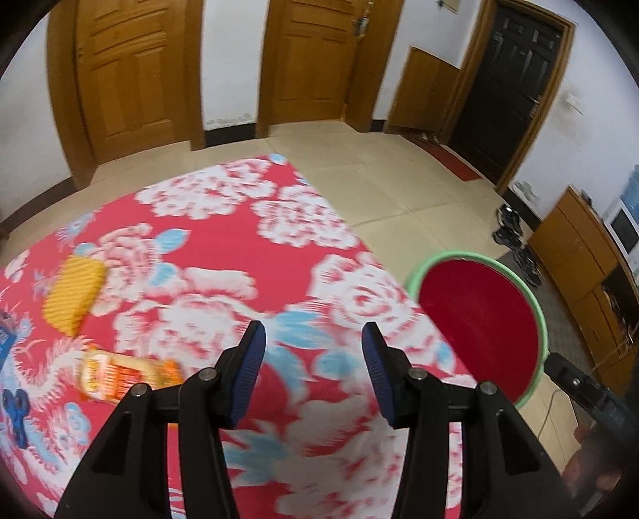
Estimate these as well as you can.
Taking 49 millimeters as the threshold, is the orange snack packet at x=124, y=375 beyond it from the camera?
Yep.
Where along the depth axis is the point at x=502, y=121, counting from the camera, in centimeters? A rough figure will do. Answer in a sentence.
The depth of the point at x=502, y=121 is 151 centimeters.
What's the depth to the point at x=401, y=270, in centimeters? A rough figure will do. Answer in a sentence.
The point at x=401, y=270 lies at roughly 98 centimeters from the camera.
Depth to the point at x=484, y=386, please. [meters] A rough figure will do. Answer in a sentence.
The camera is separated from the point at x=484, y=386 by 0.06 meters.
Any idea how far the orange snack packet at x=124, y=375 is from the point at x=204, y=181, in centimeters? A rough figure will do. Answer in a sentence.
The distance of the orange snack packet at x=124, y=375 from the point at x=204, y=181 is about 25 centimeters.
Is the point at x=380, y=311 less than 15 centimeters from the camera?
Nope.
